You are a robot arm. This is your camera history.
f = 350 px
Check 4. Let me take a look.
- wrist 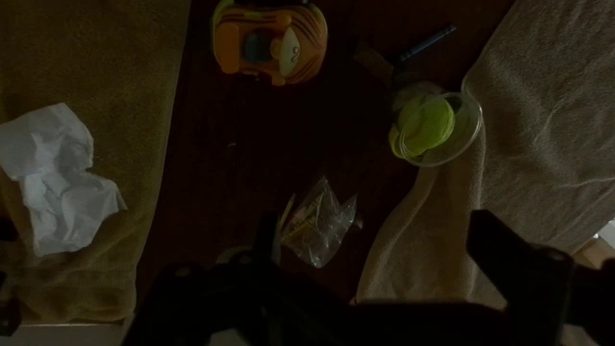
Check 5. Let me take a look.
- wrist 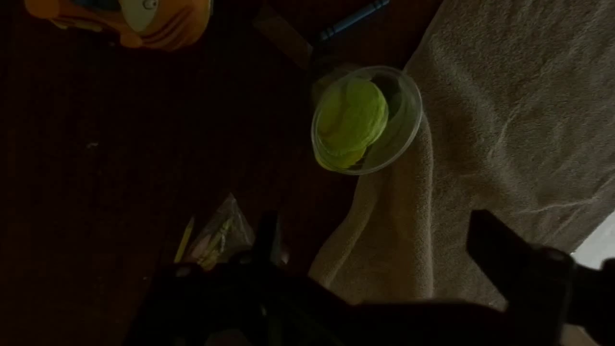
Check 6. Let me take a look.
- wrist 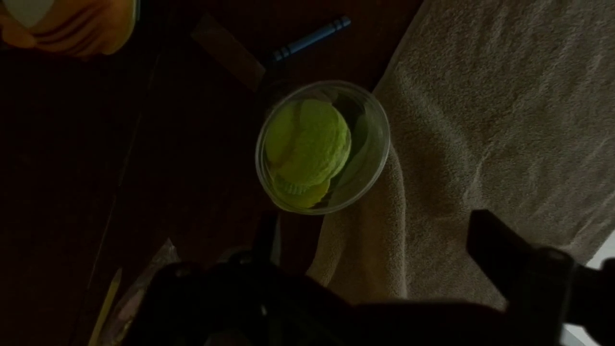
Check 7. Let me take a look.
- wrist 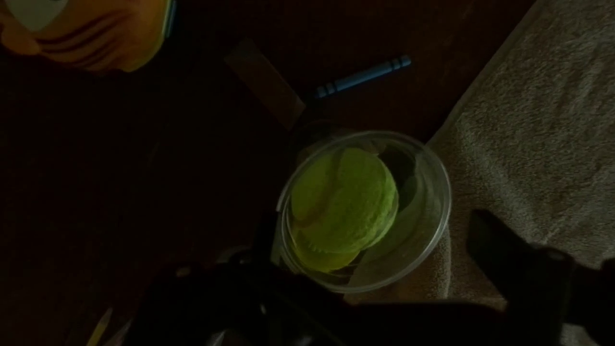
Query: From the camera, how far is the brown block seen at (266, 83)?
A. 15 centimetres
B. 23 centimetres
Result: B
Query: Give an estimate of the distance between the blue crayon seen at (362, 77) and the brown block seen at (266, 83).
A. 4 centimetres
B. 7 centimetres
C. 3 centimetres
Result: B
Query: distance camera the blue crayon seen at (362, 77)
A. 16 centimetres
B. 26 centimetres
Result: B
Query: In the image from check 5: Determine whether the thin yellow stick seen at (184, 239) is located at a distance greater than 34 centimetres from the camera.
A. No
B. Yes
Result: B
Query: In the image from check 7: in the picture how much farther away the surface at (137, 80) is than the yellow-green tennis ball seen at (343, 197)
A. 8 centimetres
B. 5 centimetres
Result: B
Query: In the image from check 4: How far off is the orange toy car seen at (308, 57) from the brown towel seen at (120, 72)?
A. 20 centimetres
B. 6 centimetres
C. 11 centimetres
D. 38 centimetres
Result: A
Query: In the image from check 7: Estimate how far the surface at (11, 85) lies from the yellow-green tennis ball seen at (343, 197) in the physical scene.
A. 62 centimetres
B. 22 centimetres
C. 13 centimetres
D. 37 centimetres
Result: B
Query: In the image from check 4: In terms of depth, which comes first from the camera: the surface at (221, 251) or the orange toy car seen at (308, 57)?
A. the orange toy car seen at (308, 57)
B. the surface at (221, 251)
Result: A
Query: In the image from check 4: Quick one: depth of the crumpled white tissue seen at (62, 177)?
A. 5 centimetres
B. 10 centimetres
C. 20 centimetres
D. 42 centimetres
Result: D
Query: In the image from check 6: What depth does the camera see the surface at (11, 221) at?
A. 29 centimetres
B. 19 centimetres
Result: A
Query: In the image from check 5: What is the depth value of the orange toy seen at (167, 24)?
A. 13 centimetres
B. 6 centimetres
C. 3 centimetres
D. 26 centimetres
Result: D
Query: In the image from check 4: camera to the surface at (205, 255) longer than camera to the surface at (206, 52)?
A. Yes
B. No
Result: A
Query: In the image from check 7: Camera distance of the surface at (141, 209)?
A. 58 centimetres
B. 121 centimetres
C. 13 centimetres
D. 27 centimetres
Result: D
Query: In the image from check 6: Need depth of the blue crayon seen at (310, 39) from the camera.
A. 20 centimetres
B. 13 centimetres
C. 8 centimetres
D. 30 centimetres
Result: D
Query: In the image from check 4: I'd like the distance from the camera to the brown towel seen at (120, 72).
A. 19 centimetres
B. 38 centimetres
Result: B
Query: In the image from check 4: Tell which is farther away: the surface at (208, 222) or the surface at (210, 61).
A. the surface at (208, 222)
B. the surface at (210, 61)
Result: A
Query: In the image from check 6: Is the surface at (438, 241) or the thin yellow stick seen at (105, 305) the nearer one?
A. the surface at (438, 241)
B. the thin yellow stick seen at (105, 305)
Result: B
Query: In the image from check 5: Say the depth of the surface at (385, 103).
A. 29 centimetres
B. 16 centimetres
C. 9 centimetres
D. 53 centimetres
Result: A
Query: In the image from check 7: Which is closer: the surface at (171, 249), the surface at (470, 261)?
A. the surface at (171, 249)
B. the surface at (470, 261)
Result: A
